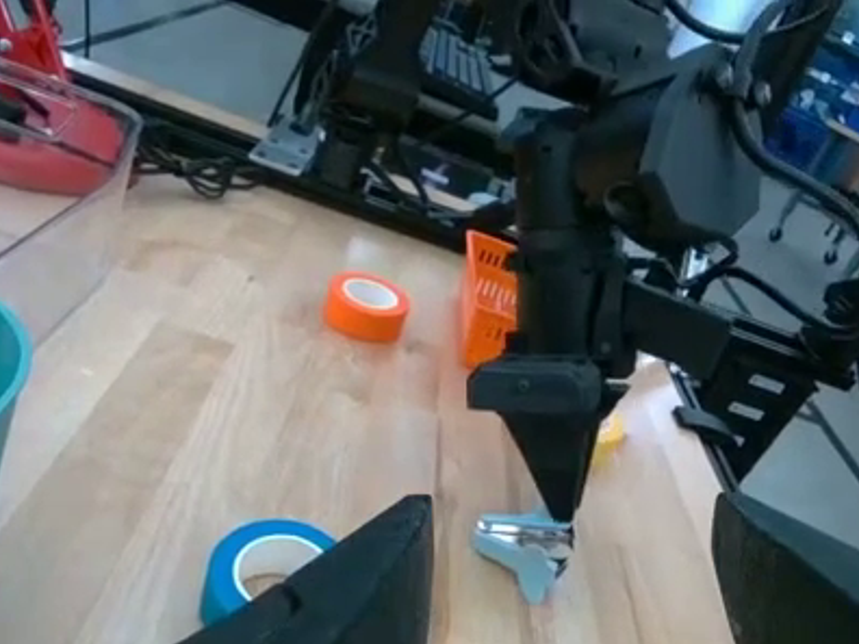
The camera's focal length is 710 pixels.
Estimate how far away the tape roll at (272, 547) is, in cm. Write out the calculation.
Real span ≈ 5.2 cm
Edges: (201, 592), (305, 524)
Apparent span = √((305 − 201)² + (592 − 524)²) = 124 px
Distance from the camera = focal length × real span / apparent span = 710 × 5.2 / 124 = 29.8 cm
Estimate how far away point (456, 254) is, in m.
0.712
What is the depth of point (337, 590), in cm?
7.3
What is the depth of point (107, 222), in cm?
41.2
